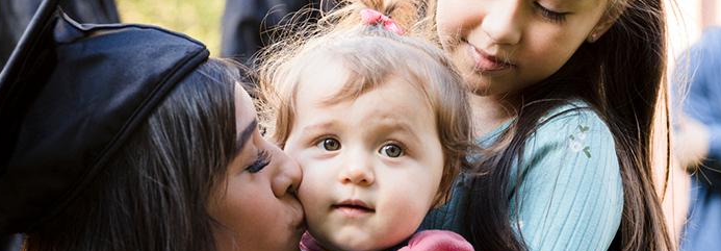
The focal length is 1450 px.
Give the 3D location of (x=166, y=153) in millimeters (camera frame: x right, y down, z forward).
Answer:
(-217, 31, 1622)

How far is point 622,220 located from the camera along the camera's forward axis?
2000 mm

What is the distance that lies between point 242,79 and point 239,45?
1479mm

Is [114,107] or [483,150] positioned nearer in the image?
[114,107]

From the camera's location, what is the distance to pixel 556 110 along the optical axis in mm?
1942

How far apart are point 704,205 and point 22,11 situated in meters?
2.25

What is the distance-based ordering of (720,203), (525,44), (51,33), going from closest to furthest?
(51,33) → (525,44) → (720,203)

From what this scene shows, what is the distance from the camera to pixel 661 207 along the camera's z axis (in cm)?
207

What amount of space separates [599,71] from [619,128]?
9 centimetres

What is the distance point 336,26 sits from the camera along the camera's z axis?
81.9 inches

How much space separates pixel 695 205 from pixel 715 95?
36cm

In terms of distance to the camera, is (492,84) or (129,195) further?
(492,84)

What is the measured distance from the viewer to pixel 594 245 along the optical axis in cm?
182

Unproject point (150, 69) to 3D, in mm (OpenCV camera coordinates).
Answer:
(-234, -63, 1607)

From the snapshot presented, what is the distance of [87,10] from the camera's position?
360 centimetres

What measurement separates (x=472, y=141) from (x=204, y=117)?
40 centimetres

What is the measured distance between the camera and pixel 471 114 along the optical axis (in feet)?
6.35

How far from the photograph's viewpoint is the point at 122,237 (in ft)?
5.32

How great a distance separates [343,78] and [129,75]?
282 mm

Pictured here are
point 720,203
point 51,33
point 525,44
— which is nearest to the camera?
point 51,33

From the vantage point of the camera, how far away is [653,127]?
7.06 ft

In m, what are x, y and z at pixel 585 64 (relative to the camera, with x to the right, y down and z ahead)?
(0.32, -0.09, 2.09)
